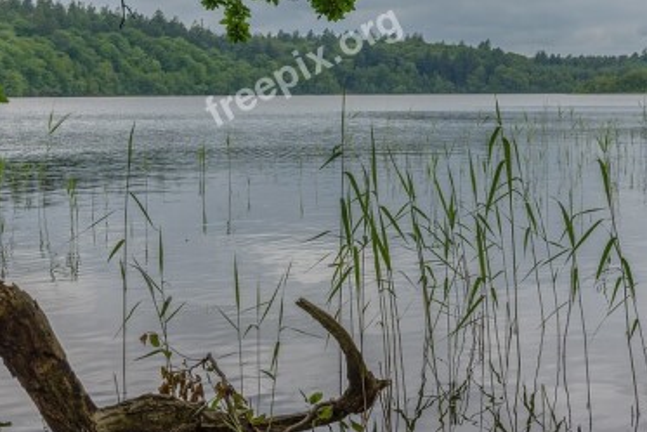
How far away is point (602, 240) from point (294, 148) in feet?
86.1

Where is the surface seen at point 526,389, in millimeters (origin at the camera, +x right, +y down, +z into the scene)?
(2163, 1814, 8422)

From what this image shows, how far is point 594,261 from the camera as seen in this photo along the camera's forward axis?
1532 centimetres

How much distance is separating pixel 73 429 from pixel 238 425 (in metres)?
1.07

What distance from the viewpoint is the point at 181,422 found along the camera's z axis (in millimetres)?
5818

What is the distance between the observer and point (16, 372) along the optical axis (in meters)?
5.01

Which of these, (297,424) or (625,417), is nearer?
(297,424)

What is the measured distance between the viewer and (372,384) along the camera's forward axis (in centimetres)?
670

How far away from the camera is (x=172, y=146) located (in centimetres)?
4424

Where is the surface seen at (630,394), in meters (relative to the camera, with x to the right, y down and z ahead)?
(3.19, 1.82, 8.19)

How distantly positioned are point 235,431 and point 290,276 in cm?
825

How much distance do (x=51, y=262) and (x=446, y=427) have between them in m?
10.2

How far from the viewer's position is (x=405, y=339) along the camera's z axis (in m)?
10.7

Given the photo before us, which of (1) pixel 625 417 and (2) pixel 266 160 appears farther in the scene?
(2) pixel 266 160

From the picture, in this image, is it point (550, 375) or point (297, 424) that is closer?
point (297, 424)

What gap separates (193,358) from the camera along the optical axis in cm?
978

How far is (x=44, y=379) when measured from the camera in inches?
198

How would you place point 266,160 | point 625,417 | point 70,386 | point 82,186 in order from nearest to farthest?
point 70,386
point 625,417
point 82,186
point 266,160

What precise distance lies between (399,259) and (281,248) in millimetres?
2737

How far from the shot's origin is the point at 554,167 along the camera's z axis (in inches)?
1107

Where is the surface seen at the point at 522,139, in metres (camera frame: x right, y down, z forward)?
(10.96, -4.23, 41.88)

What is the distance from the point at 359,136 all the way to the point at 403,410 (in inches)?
1556

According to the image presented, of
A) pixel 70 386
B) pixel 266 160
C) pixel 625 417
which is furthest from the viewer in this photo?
pixel 266 160
